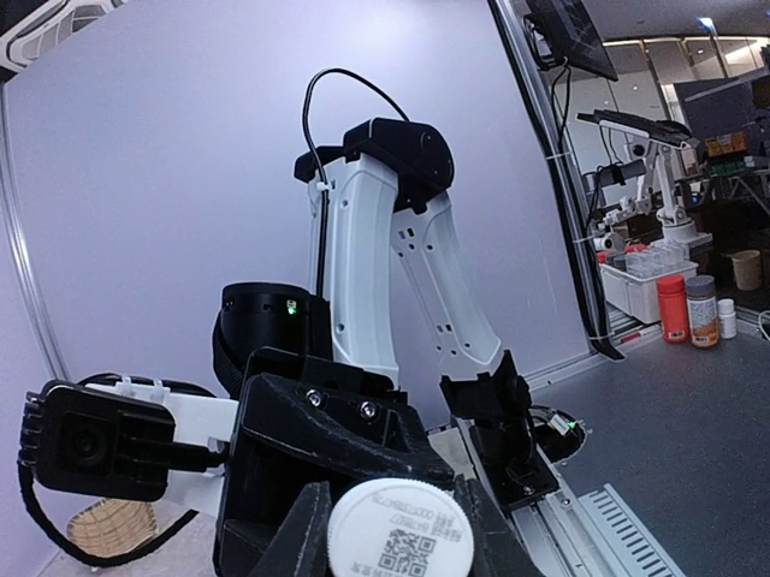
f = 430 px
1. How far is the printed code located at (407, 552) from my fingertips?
Looks like 3.0 centimeters.
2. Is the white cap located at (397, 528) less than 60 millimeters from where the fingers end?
Yes
